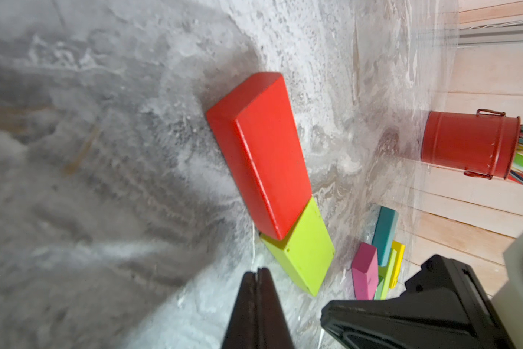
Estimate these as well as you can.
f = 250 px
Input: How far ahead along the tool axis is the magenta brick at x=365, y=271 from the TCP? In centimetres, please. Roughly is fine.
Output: 9
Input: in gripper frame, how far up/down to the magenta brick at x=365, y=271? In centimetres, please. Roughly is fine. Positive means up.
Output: -12
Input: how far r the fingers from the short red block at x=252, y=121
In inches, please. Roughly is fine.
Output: 2
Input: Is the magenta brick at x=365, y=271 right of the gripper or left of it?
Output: right
